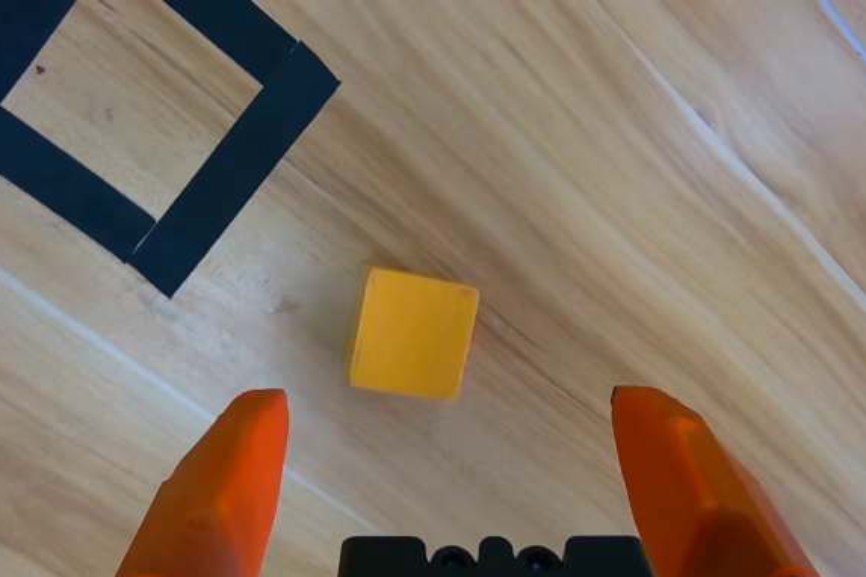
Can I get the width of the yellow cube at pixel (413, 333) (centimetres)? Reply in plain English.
About 3.9 cm.
